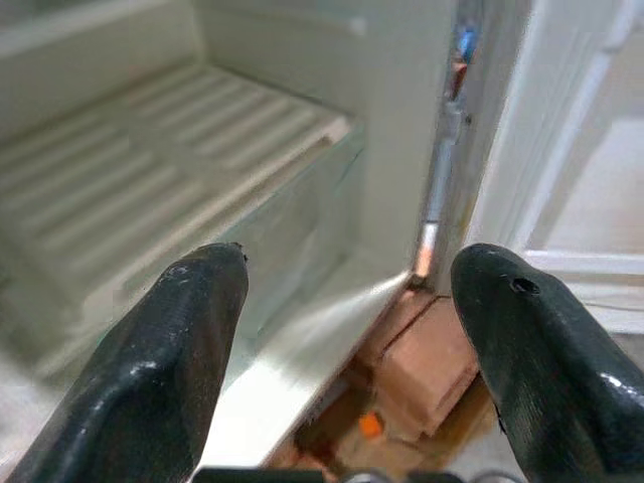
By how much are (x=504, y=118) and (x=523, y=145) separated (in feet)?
0.103

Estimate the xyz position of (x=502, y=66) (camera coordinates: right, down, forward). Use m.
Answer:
(0.154, -0.152, 0.354)

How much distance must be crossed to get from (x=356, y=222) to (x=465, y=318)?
1.591 feet

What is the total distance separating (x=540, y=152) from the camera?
392 mm

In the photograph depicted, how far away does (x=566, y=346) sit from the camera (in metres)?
0.062

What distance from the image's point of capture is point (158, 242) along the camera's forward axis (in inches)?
11.67

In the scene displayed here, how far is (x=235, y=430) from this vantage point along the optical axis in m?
0.441

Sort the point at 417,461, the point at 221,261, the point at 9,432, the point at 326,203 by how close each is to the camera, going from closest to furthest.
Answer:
the point at 221,261
the point at 9,432
the point at 326,203
the point at 417,461

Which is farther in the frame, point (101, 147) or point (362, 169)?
point (362, 169)

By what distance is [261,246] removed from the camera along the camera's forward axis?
1.326ft

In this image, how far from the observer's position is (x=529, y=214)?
0.442 meters

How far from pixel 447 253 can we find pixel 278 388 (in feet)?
0.908

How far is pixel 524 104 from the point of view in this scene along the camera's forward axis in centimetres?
35.4

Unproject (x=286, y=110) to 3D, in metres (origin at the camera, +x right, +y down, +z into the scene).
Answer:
(-0.042, -0.132, 0.413)

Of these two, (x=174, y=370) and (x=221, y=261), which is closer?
(x=174, y=370)

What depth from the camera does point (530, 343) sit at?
69 mm

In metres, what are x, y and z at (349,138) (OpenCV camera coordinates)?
(0.025, -0.111, 0.444)

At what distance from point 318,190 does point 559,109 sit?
24.2 centimetres

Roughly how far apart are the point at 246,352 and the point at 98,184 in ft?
0.813

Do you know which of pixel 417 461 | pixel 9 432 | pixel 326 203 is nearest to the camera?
pixel 9 432

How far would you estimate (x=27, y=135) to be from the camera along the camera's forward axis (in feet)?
1.249

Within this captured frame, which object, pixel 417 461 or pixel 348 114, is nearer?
pixel 348 114

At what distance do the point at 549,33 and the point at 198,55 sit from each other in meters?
0.390
